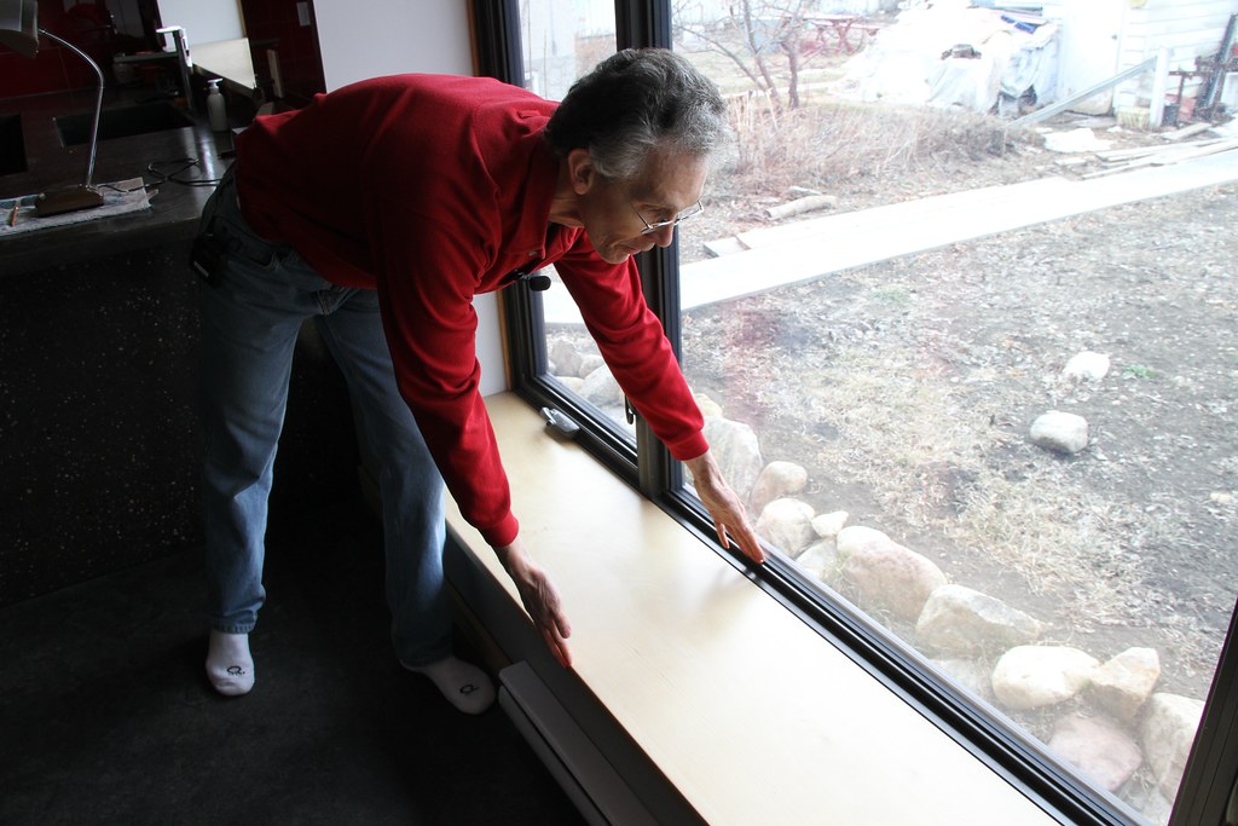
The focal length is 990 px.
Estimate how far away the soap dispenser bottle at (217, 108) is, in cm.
293.4
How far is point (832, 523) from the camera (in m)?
1.662
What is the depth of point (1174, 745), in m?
1.160
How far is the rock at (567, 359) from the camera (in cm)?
238.7
